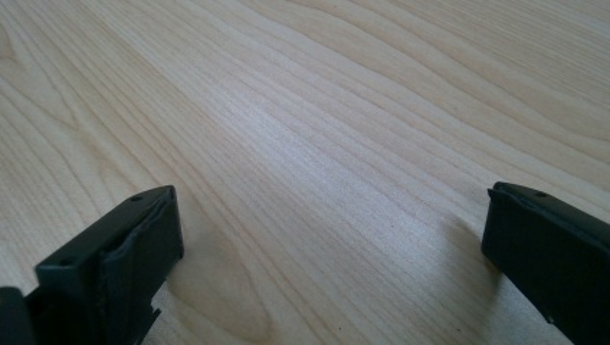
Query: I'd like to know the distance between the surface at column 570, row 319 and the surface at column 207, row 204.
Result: My estimate is 11.4 centimeters.
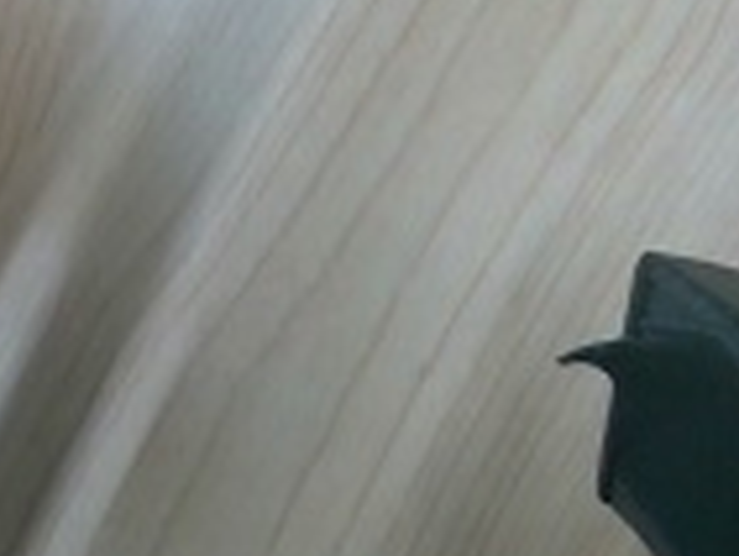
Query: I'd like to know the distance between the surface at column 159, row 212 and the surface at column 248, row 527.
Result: My estimate is 3.9 centimeters.
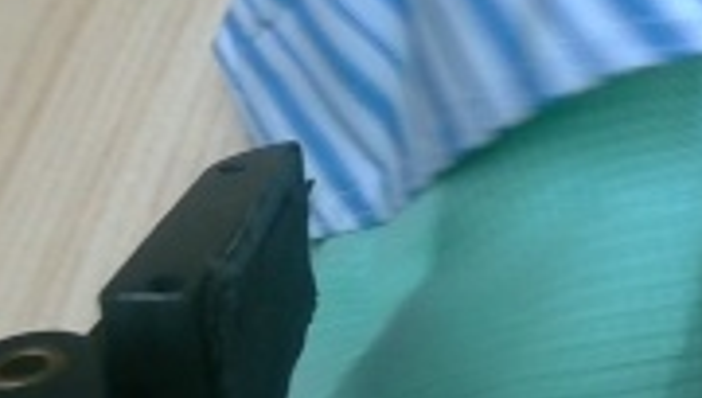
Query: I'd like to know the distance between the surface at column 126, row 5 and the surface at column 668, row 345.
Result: My estimate is 15.8 centimeters.
